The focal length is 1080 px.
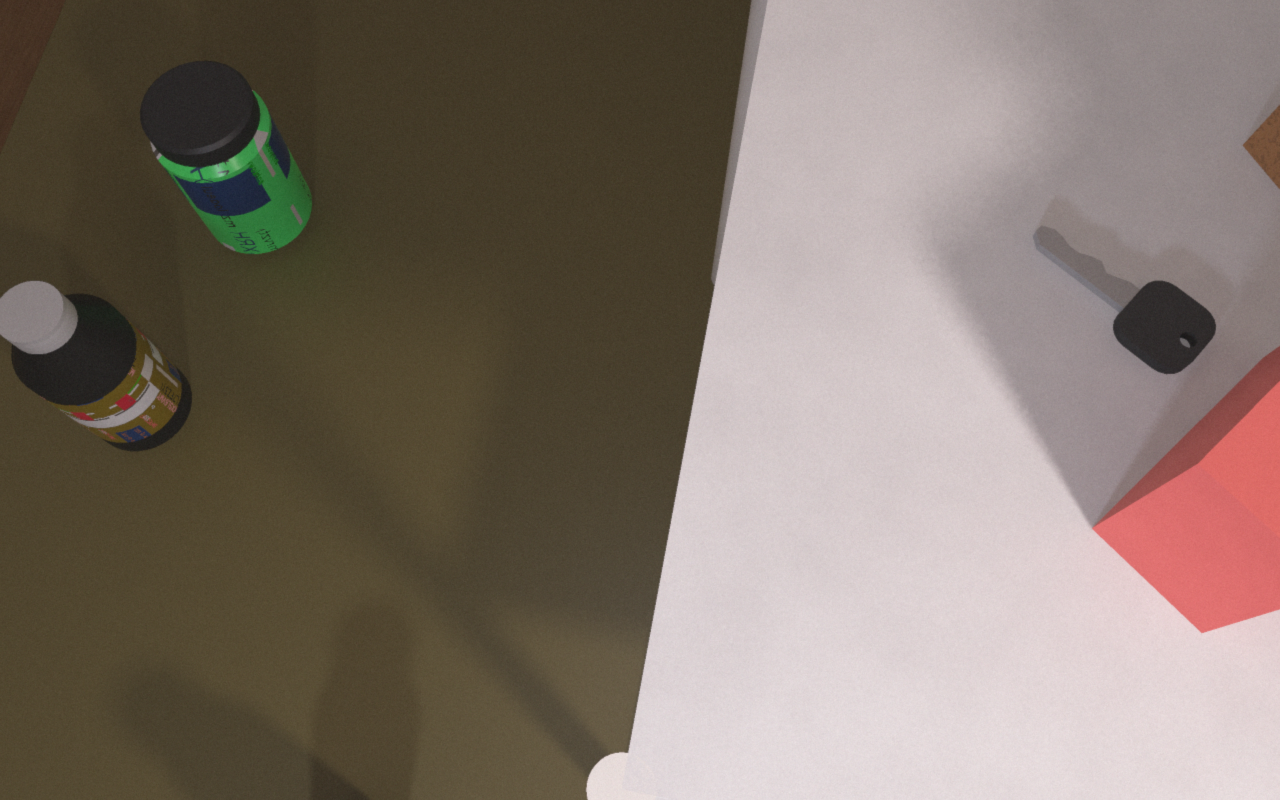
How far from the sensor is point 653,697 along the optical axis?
0.752 feet

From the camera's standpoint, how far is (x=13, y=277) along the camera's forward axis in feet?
2.016

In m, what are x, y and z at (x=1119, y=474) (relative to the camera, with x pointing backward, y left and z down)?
(-0.247, -0.109, 0.017)

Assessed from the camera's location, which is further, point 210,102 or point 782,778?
point 210,102

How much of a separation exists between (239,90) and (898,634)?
1.455ft

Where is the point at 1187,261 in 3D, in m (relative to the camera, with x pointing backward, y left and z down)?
(-0.266, -0.134, -0.034)

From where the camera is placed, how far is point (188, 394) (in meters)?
0.585

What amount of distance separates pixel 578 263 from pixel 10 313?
284 millimetres

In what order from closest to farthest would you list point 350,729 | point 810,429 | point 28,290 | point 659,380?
1. point 810,429
2. point 28,290
3. point 350,729
4. point 659,380

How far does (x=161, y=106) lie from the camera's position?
0.532m

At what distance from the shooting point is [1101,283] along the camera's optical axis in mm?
261

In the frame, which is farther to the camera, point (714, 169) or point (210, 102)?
point (714, 169)

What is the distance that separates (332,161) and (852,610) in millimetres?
503

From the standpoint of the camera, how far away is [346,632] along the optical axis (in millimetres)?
546

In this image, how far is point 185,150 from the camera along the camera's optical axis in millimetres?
524

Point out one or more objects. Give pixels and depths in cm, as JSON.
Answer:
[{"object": "jar", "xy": [226, 156], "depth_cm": 53.4}]

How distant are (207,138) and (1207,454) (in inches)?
18.66

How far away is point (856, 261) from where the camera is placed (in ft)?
0.872
